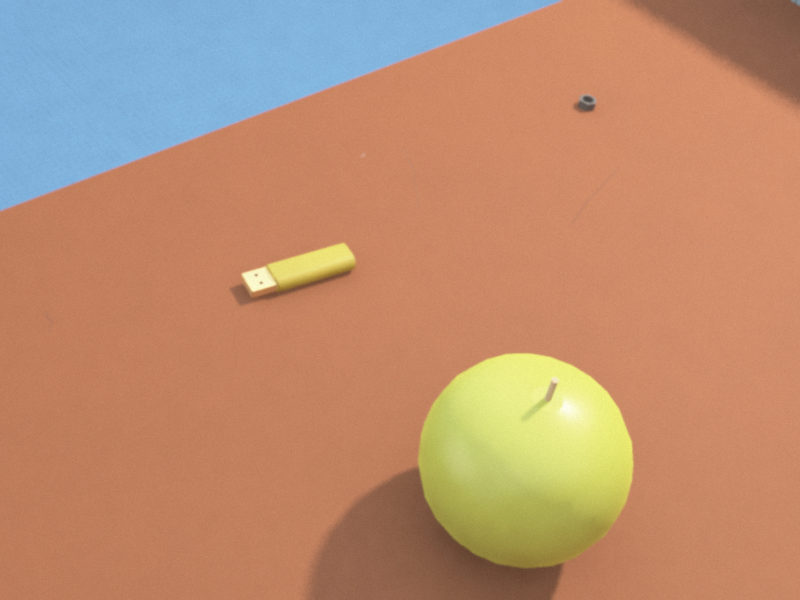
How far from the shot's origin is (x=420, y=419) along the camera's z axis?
409 millimetres

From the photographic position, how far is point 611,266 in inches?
19.31

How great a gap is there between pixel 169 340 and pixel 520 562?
0.580ft

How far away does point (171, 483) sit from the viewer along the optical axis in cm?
37.2

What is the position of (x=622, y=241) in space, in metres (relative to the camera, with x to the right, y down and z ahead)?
(0.114, -0.030, 0.505)

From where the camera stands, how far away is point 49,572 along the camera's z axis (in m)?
0.342

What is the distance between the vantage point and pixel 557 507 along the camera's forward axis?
0.322 m

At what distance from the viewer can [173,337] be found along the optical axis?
421mm

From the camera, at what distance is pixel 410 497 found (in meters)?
0.382

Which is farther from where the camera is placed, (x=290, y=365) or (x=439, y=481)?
(x=290, y=365)

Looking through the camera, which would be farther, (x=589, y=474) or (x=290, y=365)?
(x=290, y=365)

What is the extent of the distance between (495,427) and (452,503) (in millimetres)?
31

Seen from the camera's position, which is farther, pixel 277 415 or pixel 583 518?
pixel 277 415

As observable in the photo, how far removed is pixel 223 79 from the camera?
1849 millimetres

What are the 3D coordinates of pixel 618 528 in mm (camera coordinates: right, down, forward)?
(85, 89, 385)

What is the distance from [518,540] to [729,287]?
0.732 ft
